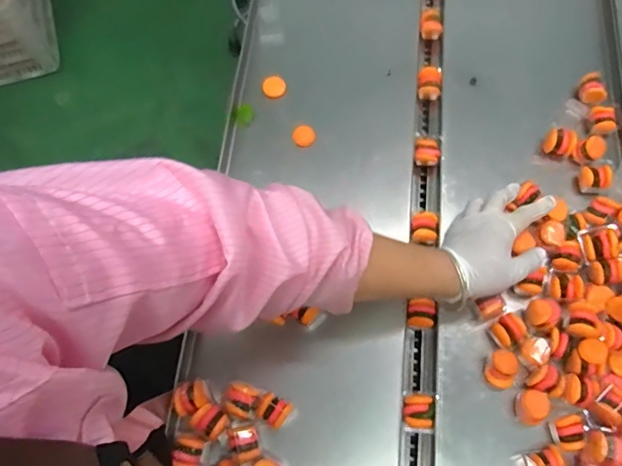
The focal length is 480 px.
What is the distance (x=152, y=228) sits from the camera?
0.30 metres

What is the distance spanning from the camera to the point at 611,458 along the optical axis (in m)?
0.42

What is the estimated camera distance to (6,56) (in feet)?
4.85

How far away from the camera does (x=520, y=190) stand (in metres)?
0.53

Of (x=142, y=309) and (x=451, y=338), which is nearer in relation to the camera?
(x=142, y=309)

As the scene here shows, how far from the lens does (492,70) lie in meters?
1.04

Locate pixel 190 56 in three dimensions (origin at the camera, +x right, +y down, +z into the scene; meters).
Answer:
(-0.405, -0.599, 1.657)

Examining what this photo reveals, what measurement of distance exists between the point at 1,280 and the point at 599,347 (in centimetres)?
49.8

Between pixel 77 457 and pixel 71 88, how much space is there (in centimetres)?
175.6

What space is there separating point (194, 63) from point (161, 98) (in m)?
0.18

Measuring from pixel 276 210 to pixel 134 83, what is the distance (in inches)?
60.23

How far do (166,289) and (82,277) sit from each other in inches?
2.39

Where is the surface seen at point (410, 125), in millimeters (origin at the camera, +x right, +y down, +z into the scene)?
(126, -134, 591)

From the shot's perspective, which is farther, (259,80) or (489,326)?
(259,80)

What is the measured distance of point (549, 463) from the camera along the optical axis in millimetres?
430

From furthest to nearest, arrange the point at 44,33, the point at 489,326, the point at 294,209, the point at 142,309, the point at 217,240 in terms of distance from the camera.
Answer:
the point at 44,33, the point at 489,326, the point at 294,209, the point at 217,240, the point at 142,309

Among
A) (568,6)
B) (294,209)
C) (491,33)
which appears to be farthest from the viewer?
(491,33)

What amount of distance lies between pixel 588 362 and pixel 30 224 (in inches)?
19.17

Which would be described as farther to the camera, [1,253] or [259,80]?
[259,80]

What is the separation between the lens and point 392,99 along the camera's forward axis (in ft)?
1.99

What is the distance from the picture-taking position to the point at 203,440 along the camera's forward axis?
0.48m

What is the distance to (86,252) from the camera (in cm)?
26.0

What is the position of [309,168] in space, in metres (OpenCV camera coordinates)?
(-0.001, -0.080, 0.595)
